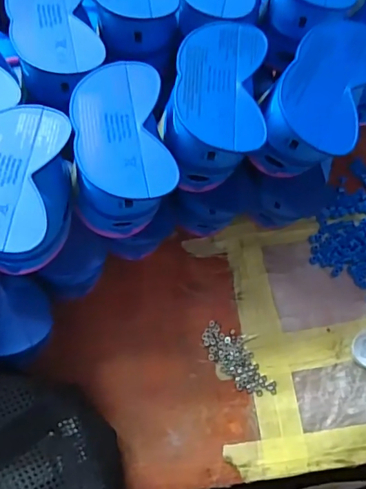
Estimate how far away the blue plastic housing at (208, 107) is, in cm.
32.9
